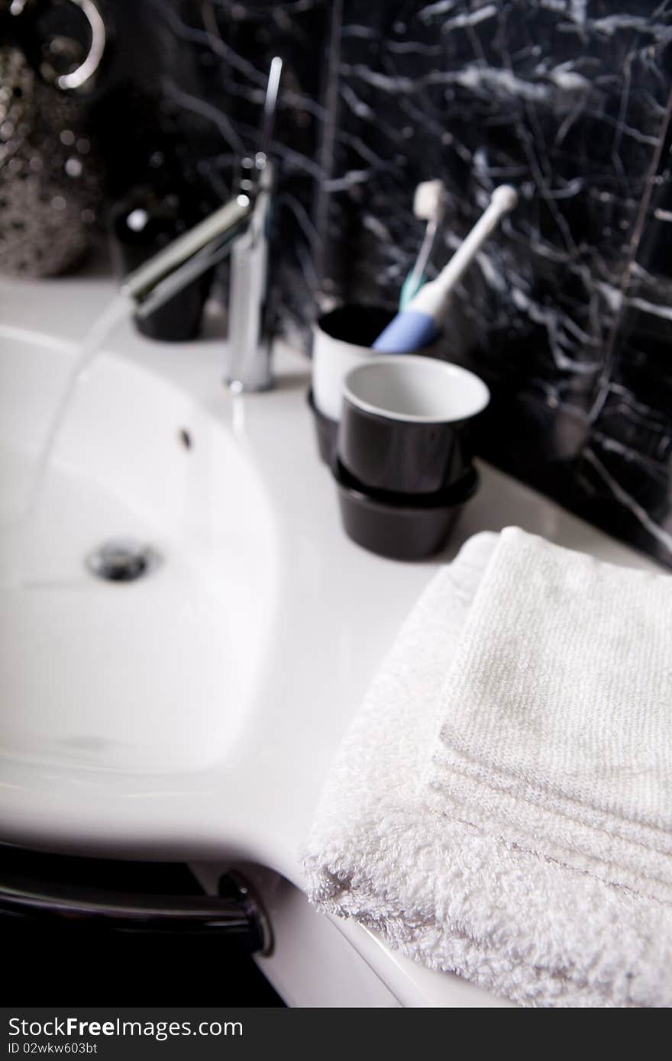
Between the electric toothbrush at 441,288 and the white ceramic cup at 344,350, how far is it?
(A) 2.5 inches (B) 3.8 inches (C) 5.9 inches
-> A
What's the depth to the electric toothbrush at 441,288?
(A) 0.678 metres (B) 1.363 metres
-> A
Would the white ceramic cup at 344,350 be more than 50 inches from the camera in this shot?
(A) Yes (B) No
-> B
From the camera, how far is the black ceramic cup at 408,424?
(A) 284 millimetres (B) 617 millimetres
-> B
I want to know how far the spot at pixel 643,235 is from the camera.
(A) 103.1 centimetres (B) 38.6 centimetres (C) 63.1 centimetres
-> C
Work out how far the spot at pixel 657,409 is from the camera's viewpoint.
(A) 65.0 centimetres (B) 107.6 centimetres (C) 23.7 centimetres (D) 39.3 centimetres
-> A
